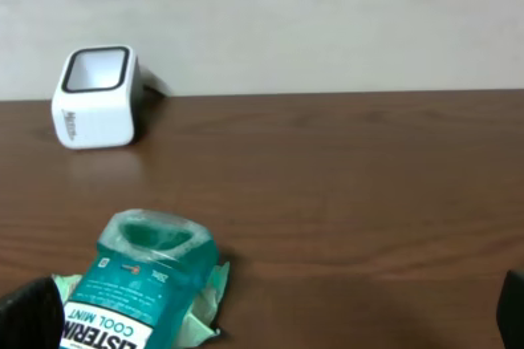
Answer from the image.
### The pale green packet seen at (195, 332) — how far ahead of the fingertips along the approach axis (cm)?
11.4 centimeters

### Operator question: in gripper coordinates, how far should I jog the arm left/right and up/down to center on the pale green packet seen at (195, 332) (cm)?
4.6 centimeters left and 12.6 centimeters down

